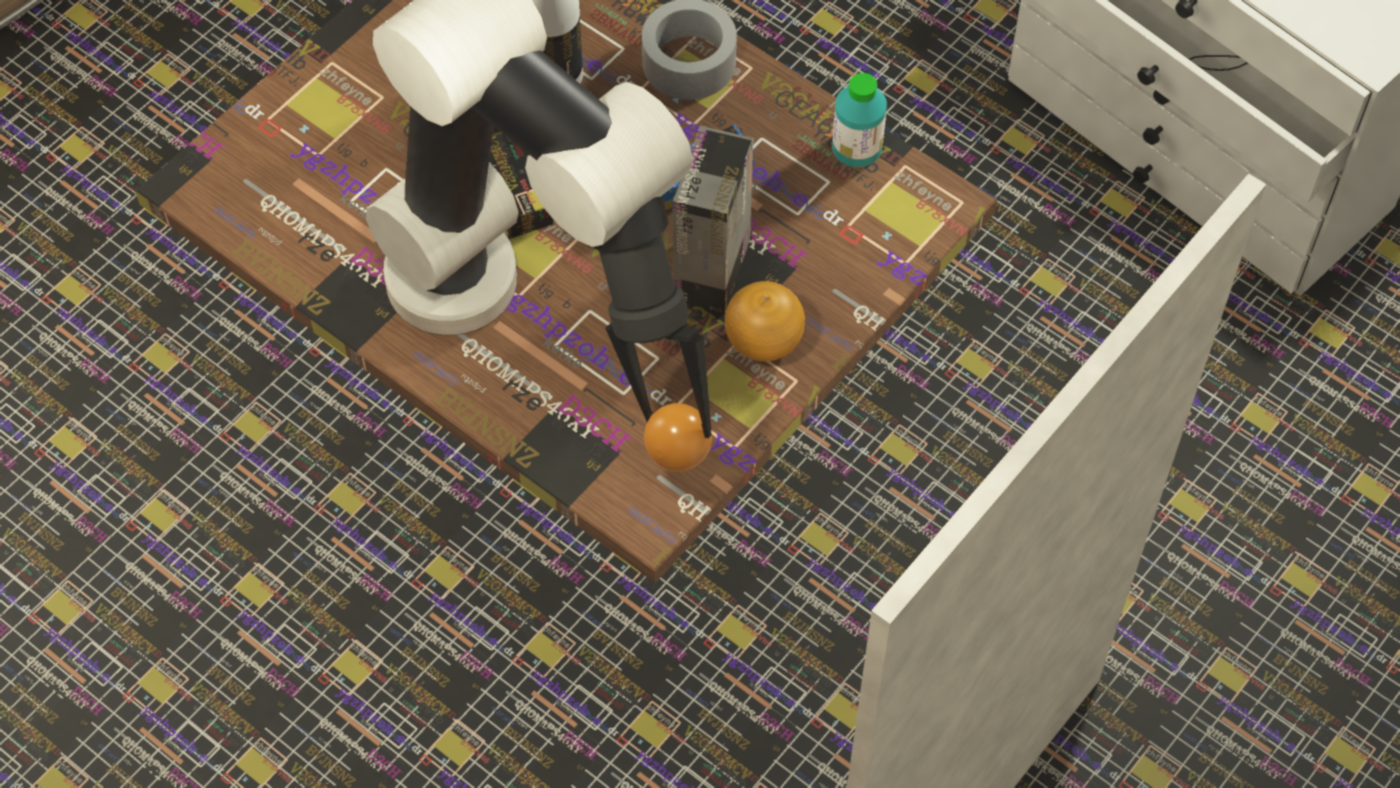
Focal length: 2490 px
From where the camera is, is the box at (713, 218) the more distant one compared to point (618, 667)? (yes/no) no
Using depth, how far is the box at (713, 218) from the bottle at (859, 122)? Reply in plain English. roughly 0.26 m
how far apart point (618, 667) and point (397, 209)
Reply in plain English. The distance is about 1.09 m.
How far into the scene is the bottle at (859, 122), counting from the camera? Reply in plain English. The camera is 2.69 m from the bottle at (859, 122).
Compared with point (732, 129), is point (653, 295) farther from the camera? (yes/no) no
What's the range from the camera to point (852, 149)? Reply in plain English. Point (852, 149) sits about 2.73 m away.
